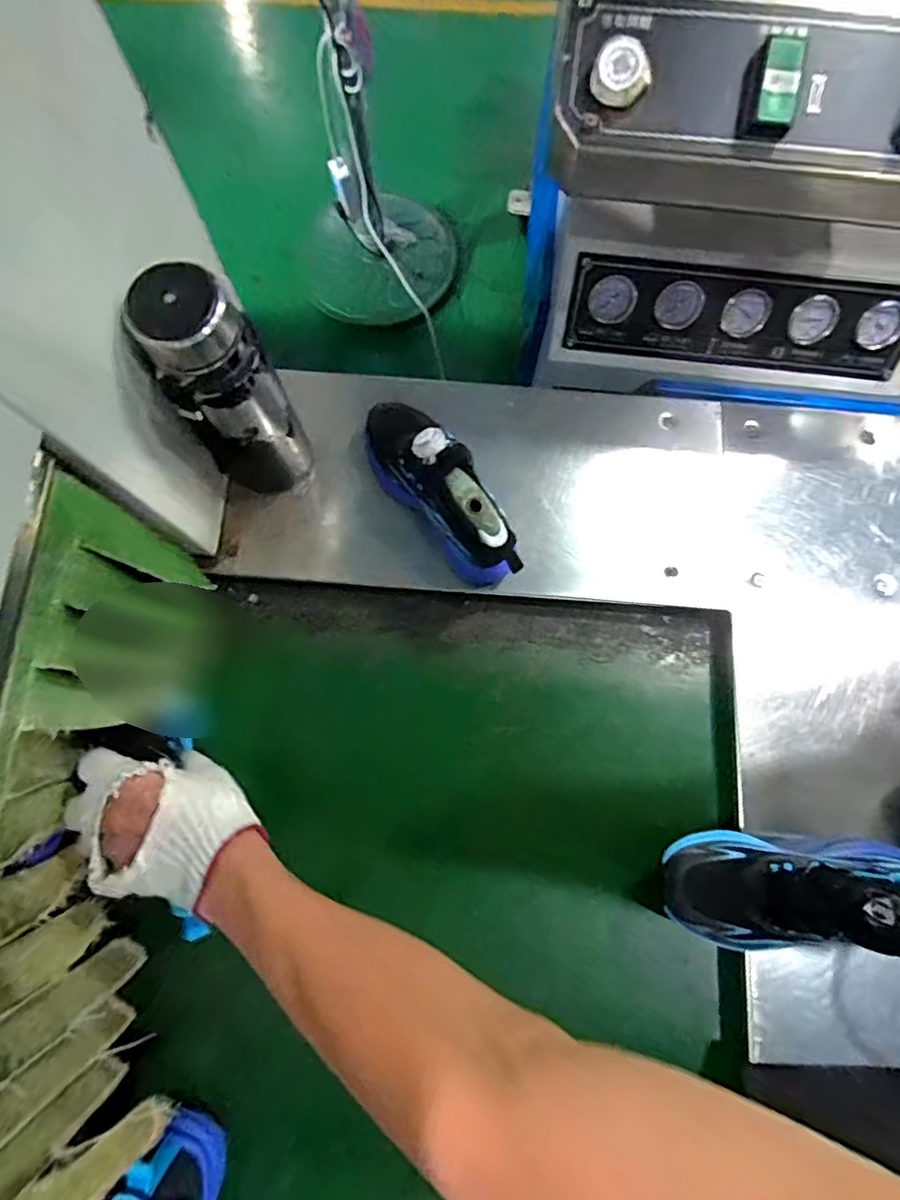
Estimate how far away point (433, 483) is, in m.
0.516
